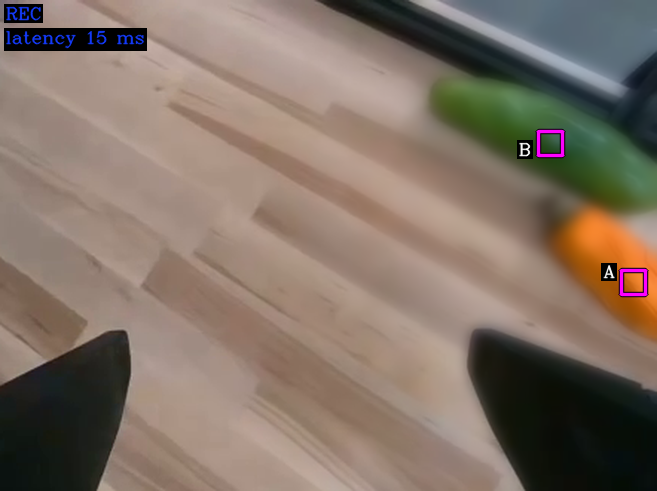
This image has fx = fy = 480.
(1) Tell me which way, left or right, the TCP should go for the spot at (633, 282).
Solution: Right, I think.
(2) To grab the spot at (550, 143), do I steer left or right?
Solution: Pretty sure it's right.
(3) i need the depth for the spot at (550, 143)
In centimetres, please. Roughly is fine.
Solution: 31 centimeters.
